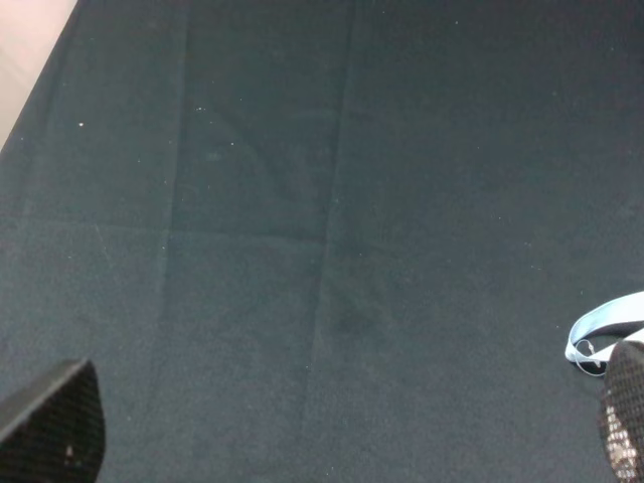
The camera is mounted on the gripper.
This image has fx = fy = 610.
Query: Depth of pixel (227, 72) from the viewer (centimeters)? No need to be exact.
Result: I'd say 47 centimeters.
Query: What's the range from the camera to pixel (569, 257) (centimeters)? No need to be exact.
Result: Its depth is about 40 centimeters.
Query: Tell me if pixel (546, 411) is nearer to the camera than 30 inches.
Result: Yes.
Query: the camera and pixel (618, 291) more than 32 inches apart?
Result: No.
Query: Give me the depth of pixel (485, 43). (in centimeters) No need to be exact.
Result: Approximately 50 centimeters.
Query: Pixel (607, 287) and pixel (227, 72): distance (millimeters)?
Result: Roughly 310 millimeters in a straight line.
